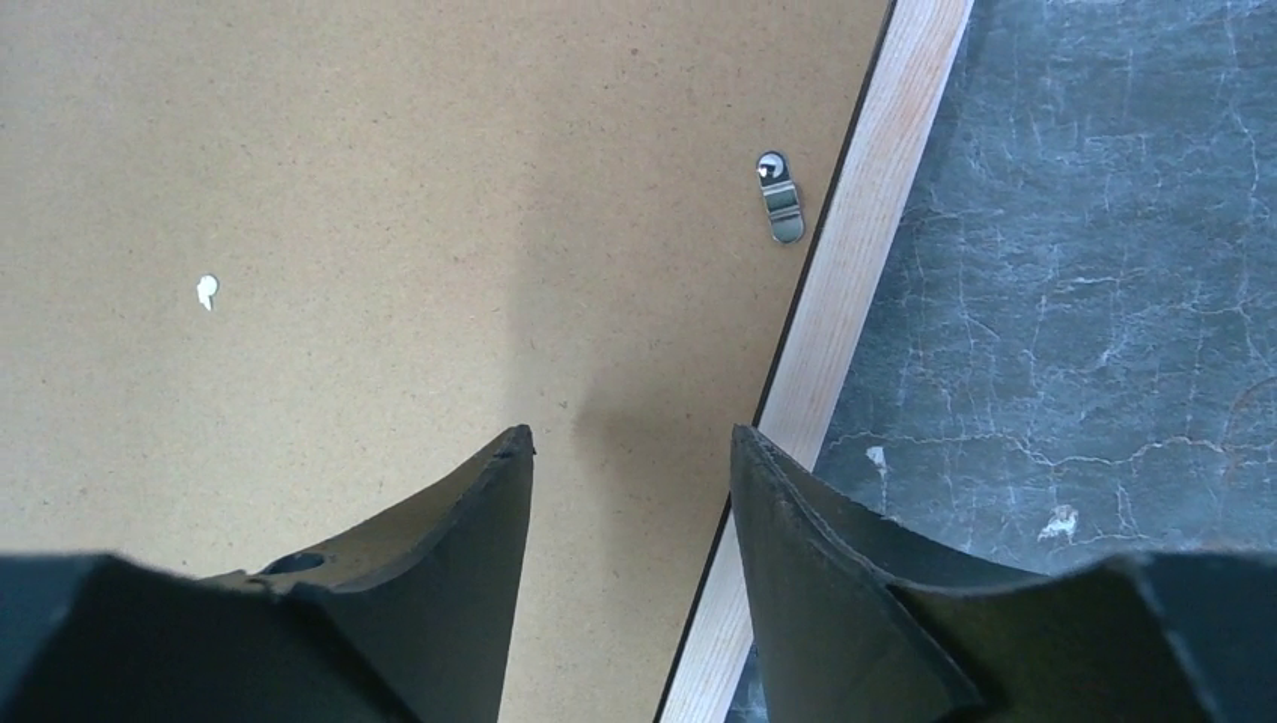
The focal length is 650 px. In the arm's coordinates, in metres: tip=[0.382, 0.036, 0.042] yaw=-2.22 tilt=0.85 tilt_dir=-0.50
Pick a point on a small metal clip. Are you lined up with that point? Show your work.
Small metal clip: pixel (777, 187)
Going straight down, the gripper lands at: (643, 427)
Gap right in the image ≈ 0.034 m
Gap up in the image ≈ 0.058 m
Image right, in the arm's axes = (cos(yaw), sin(yaw)) = (cos(-2.22), sin(-2.22)) = (-0.605, -0.797)
Image up, in the arm's axes = (-sin(yaw), cos(yaw)) = (0.797, -0.605)
Move = gap right × image right + gap up × image up = 0.034 × (-0.605, -0.797) + 0.058 × (0.797, -0.605) = (0.026, -0.062) m
Target = tip + move = (0.382, 0.036) + (0.026, -0.062) = (0.408, -0.026) m
Length of the move = √(0.026² + (-0.062)²) = 0.067 m
Lined up (within 0.02 m)? 0.067 ≥ 0.02, so no
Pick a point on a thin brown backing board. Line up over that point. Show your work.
Thin brown backing board: pixel (449, 179)
Going straight down, the gripper lands at: (643, 427)
Gap right in the image ≈ -0.050 m
Gap up in the image ≈ 0.064 m
Image right, in the arm's axes = (cos(yaw), sin(yaw)) = (cos(-2.22), sin(-2.22)) = (-0.605, -0.797)
Image up, in the arm's axes = (-sin(yaw), cos(yaw)) = (0.797, -0.605)
Move = gap right × image right + gap up × image up = -0.050 × (-0.605, -0.797) + 0.064 × (0.797, -0.605) = (0.081, 0.001) m
Target = tip + move = (0.382, 0.036) + (0.081, 0.001) = (0.463, 0.037) m
Length of the move = √(0.081² + 0.001²) = 0.081 m
Lined up before the move (within 0.02 m)? 0.081 ≥ 0.02, so no
